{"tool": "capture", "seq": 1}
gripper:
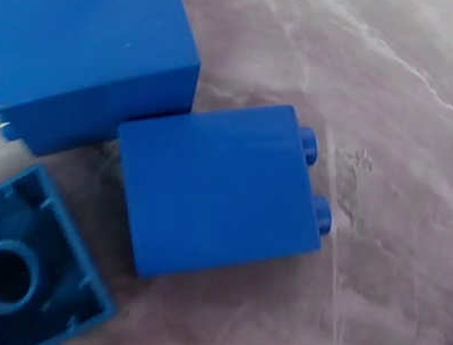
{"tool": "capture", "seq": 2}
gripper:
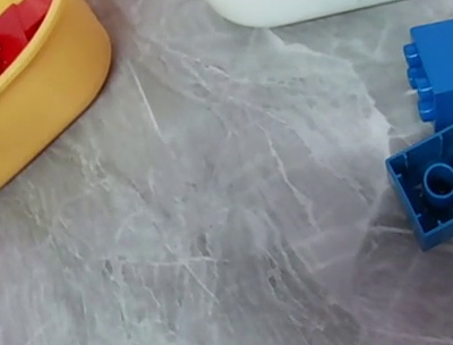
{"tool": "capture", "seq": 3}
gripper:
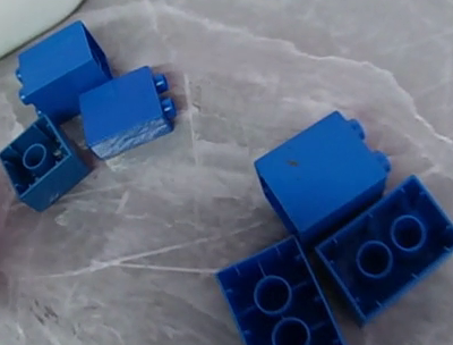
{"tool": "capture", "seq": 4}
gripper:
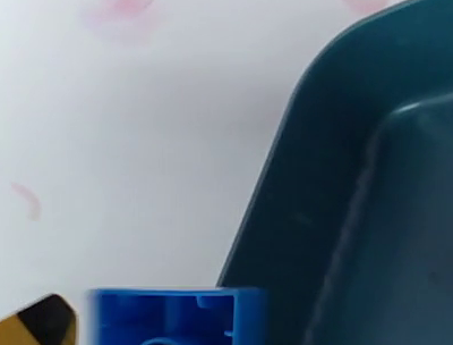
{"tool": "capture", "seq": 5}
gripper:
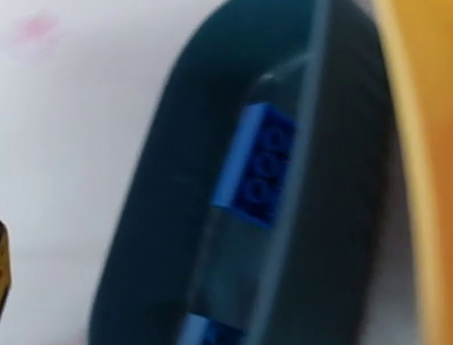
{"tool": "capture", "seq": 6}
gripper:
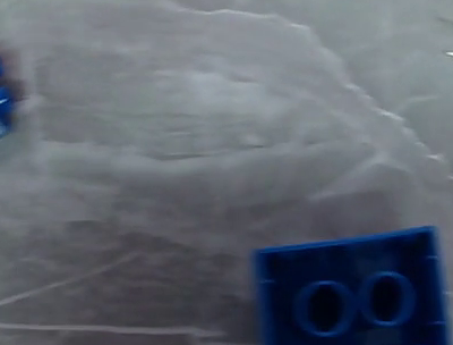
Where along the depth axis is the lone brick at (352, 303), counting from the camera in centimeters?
10.8cm.
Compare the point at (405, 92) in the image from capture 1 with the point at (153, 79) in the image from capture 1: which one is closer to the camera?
The point at (153, 79) in the image from capture 1.
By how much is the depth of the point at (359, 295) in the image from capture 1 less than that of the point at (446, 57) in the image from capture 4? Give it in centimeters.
12.2cm.
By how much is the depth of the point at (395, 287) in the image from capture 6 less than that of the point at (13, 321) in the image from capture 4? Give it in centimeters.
7.0cm.
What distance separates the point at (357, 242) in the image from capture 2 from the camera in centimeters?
18.0cm.
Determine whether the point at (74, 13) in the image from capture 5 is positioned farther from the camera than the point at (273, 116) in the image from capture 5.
Yes.
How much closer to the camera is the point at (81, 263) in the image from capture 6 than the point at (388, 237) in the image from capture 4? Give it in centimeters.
11.0cm.
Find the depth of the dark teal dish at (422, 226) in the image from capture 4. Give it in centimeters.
22.8cm.
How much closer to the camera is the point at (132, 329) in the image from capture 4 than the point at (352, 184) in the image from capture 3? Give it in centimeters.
7.2cm.
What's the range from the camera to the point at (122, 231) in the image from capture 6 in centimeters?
13.7cm.
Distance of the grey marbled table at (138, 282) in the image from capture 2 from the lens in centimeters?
21.1cm.
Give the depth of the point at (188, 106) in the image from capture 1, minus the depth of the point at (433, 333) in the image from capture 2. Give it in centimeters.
-5.3cm.
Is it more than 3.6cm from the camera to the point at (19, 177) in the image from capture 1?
Yes.
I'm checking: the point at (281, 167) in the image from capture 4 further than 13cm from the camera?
Yes.
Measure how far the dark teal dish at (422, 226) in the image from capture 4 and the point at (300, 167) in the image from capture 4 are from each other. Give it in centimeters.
7.5cm.
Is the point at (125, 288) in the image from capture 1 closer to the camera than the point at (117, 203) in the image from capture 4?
Yes.
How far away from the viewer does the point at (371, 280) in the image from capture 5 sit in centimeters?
19.9cm.
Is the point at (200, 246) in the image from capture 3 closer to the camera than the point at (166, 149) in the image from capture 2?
Yes.
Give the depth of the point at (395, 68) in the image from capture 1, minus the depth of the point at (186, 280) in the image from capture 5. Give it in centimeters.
-17.3cm.
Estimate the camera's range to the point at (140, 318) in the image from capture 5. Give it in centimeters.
28.0cm.
